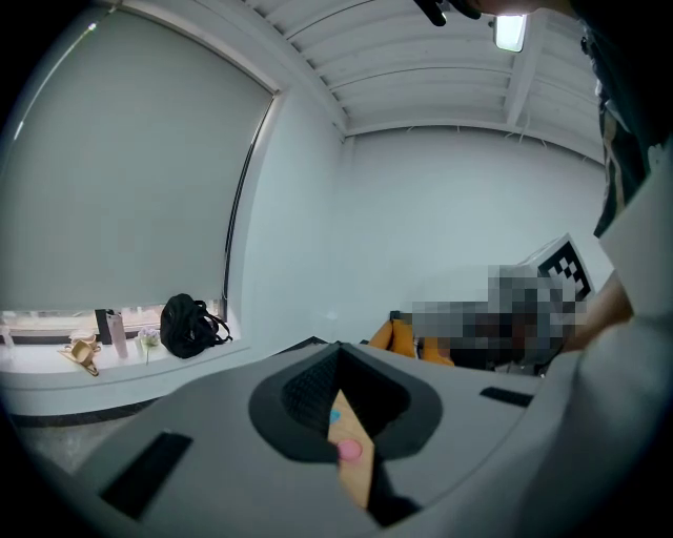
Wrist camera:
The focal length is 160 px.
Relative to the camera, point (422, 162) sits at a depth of 54.1 in.
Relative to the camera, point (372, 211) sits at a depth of 63.9 in.
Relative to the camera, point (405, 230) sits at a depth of 57.9 in.
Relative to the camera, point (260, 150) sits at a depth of 39.6 in.
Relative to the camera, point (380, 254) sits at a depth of 62.2 in.
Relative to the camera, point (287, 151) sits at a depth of 44.1 in.
